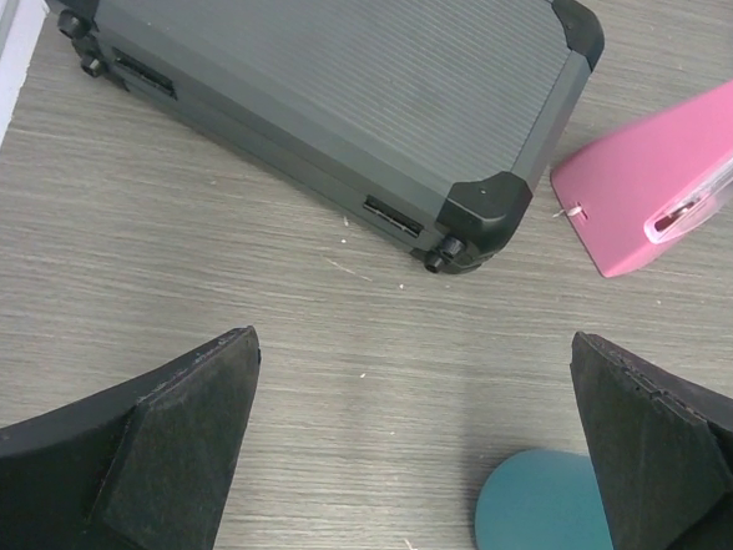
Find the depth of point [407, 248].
Somewhere near 40.7 cm.
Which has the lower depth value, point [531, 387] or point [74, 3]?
Point [74, 3] is in front.
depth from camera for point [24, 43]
42.9 cm, roughly.
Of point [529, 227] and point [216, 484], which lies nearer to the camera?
Closer: point [216, 484]
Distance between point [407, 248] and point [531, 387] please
I'd say 14.3 cm.
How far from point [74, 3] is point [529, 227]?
Best guess: 34.8 cm.
